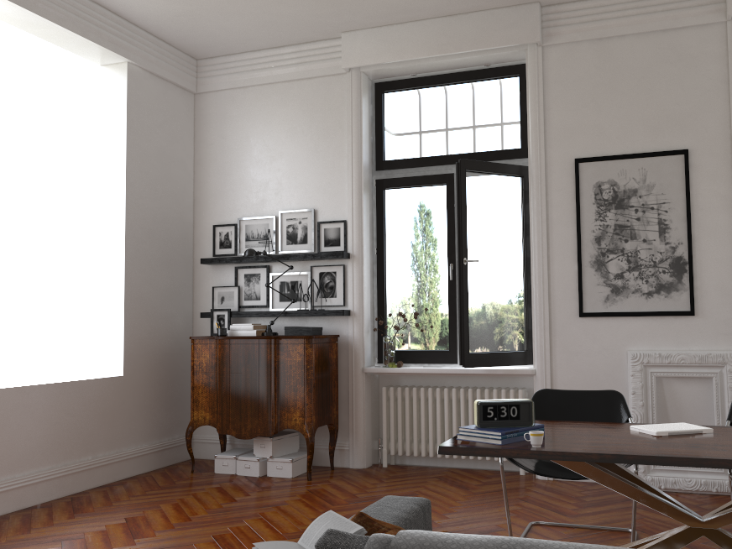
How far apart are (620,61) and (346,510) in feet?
13.7

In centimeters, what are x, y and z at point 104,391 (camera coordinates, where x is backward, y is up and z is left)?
(-629, -98, 218)

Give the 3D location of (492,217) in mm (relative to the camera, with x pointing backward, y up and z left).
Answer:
(-6366, 487, -1087)

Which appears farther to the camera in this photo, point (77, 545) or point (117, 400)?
point (117, 400)

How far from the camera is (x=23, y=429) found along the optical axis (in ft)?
18.1

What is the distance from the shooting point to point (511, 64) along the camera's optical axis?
6.70 meters

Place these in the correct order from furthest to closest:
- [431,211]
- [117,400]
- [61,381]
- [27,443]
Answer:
1. [431,211]
2. [117,400]
3. [61,381]
4. [27,443]

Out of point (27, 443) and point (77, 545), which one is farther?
point (27, 443)

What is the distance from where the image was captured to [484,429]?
3420 mm

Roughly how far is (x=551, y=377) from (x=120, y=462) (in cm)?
371

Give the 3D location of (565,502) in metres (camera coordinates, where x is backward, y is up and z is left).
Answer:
(-5.32, -1.64, -1.44)

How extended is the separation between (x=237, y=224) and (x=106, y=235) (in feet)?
4.07

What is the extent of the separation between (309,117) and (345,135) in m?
0.43

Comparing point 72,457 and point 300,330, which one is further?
point 300,330

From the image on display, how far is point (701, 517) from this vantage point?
11.1ft

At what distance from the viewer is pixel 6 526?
4.98 metres

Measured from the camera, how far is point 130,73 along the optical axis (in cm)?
672

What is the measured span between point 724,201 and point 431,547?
4.95 metres

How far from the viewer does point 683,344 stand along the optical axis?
5782mm

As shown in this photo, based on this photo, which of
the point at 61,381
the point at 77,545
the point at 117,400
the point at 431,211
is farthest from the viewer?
the point at 431,211

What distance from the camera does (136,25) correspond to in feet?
22.1

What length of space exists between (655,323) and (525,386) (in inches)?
51.0

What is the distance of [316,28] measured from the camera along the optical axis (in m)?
6.82
